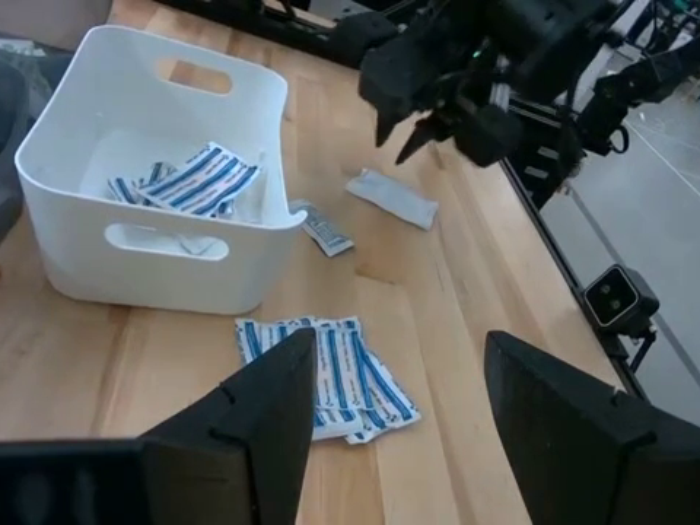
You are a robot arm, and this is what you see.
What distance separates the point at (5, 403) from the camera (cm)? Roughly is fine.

22

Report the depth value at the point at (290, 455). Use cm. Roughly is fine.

8

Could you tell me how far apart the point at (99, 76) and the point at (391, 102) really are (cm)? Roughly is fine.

21

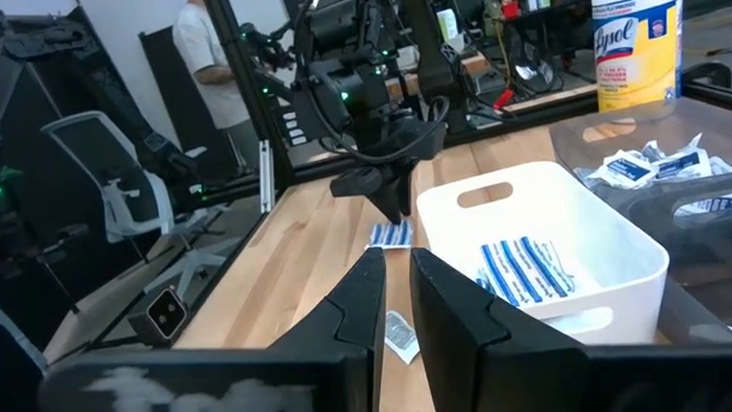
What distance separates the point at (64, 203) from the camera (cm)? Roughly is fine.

259

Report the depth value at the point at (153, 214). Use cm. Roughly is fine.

205

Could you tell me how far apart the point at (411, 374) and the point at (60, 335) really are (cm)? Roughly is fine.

290

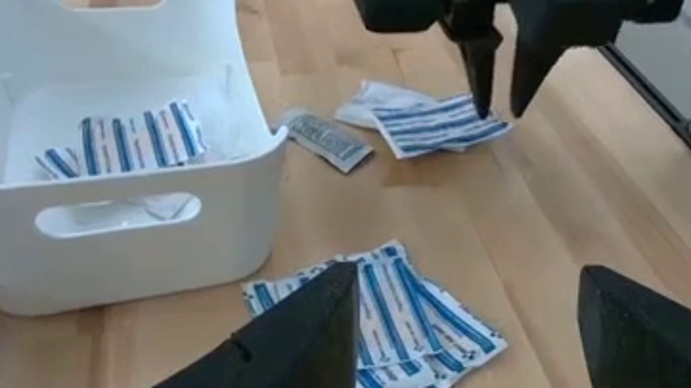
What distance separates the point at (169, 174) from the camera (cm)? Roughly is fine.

24

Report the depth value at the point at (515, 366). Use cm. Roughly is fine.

28

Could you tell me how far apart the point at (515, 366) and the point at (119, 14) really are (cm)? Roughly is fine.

31

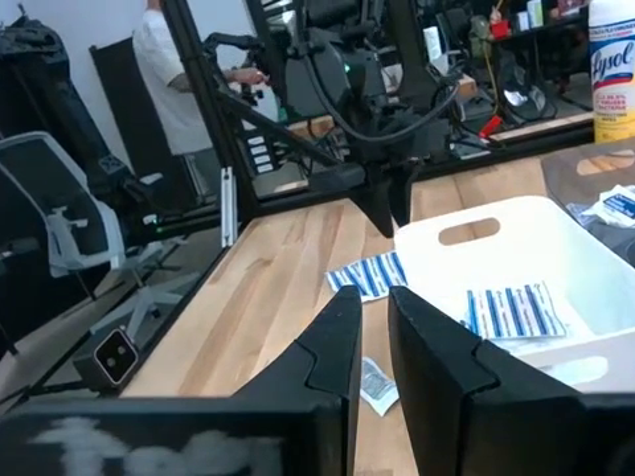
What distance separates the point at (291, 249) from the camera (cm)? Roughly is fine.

64

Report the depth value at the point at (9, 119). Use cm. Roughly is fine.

270

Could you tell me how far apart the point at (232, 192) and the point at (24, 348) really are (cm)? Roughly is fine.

265

